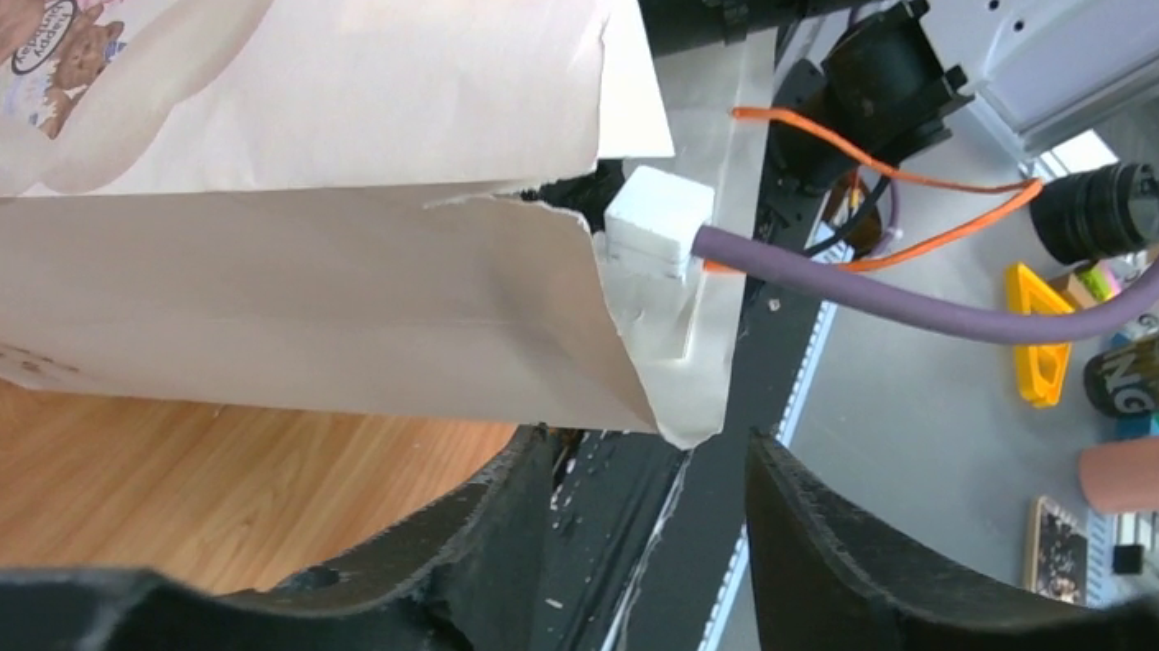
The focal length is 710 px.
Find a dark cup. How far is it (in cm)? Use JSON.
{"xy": [1156, 375], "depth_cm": 65.1}
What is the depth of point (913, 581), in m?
0.07
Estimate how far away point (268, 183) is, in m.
0.12
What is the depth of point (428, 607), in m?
0.07
